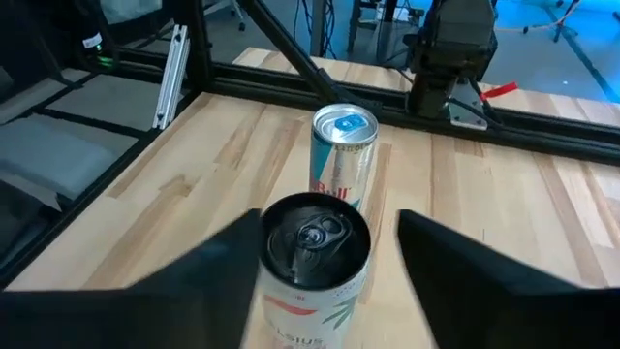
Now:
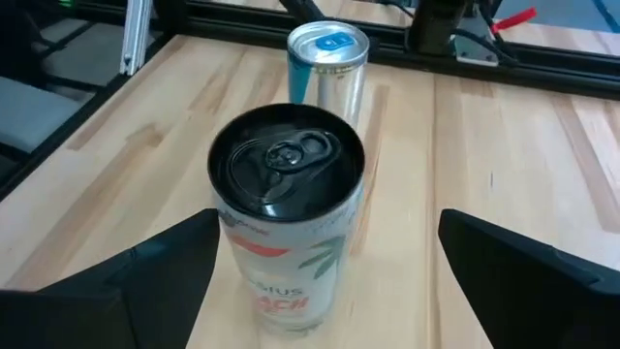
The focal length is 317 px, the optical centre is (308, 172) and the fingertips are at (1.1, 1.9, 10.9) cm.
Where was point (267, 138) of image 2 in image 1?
[297, 219]
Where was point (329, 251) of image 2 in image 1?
[346, 308]
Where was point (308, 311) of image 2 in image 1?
out of view
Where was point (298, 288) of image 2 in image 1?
[320, 338]
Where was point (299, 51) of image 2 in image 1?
[321, 131]
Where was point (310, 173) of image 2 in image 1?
[331, 251]
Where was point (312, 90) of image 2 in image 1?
[330, 163]
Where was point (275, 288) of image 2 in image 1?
[301, 339]
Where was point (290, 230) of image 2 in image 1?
[317, 295]
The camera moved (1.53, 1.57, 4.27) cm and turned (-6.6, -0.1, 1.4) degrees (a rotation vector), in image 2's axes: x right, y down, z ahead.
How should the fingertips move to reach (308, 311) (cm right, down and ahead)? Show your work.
In image 1: out of view, so can't triangulate
Depth by eye ~ 15.7 cm
Right of the camera = (x - centre x) * depth / focal length = (308 - 308) * 15.7 / 317 = 0.0 cm
Down from the camera = (y - centre y) * depth / focal length = (311 - 172) * 15.7 / 317 = 6.9 cm
From the fingertips = (right, down, depth) - fingertips = (0.0, 6.9, 15.7) - (1.1, 1.9, 10.9) = (-1.1, 5.0, 4.8) cm
Between the fingers? no
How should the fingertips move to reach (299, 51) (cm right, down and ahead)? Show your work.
In image 1: (321, 131)
Lens distortion: small
With the camera's turn undone = (321, 131) rotated by (6.6, 0.1, -1.4) degrees = (320, 93)
Parallax in y = 93 - 51 = 42 px
Pixels from centre = 93 - 172 = -79 px
Depth = (focal length * move down - pixels from centre * move ahead) / parallax = (317 * 1.57 - (-79) * 4.27) / 42 = (497.69 - (-337.33)) / 42 = 835.02 / 42 = 19.9 cm
Right of the camera = (x - centre x) * depth / focal length = (299 - 308) * 19.9 / 317 = -0.6 cm
Down from the camera = (y - centre y) * depth / focal length = (51 - 172) * 19.9 / 317 = -7.6 cm
From the fingertips = (right, down, depth) - fingertips = (-0.6, -7.6, 19.9) - (1.1, 1.9, 10.9) = (-1.7, -9.5, 9.0) cm
Between the fingers? no
